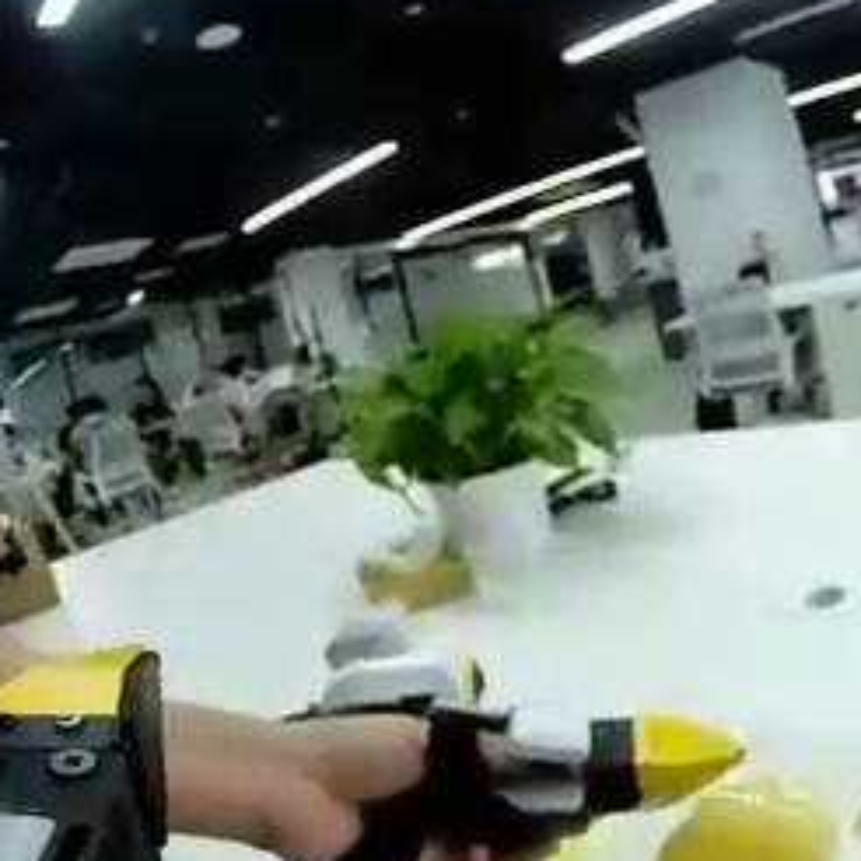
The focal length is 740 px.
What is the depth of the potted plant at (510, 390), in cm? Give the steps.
Actual size: about 27.4 cm
Opposite edges: (430, 488), (568, 321)
Size in the image = sqrt((568 - 430)^2 + (488 - 321)^2) = 217 px
Distance = focal length * actual size / size in the image = 740 * 27.4 / 217 = 93.4 cm
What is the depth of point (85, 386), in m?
5.344
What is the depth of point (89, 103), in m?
3.349
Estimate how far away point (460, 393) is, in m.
0.861
